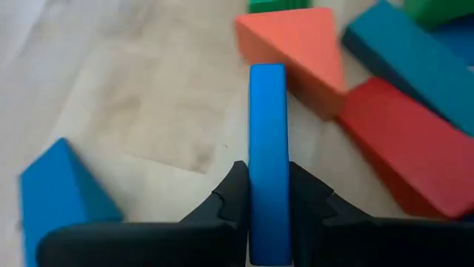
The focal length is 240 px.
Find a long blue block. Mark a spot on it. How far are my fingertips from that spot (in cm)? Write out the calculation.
Where the fingertips would meet: pixel (261, 178), depth ≈ 11.0 cm
Long blue block: pixel (397, 50), depth ≈ 10.6 cm
Ahead = object depth − fingertip depth = 10.6 − 11.0 = -0.4 cm
Right of the fingertips ≈ 6.1 cm
Down from the fingertips ≈ -5.7 cm
Distance = √(ahead² + right² + down²) = √((-0.4)² + 6.1² + (-5.7)²) = 8.4 cm
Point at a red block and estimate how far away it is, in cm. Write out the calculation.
Location: (418, 152)
Opposite edges: (388, 186), (435, 114)
Apparent size = √((435 − 388)² + (186 − 114)²) = 86 px
True size ≈ 3.4 cm
Depth = focal length × true size ÷ apparent size = 240 × 3.4 ÷ 86 = 9.5 cm
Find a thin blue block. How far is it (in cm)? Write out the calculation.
Location: (270, 241)
Opposite edges: (248, 165), (288, 164)
Apparent size = √((288 − 248)² + (165 − 164)²) = 40 px
True size ≈ 1.4 cm
Depth = focal length × true size ÷ apparent size = 240 × 1.4 ÷ 40 = 8.4 cm
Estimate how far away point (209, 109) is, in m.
0.12
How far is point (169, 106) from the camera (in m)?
0.13
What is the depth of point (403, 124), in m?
0.10
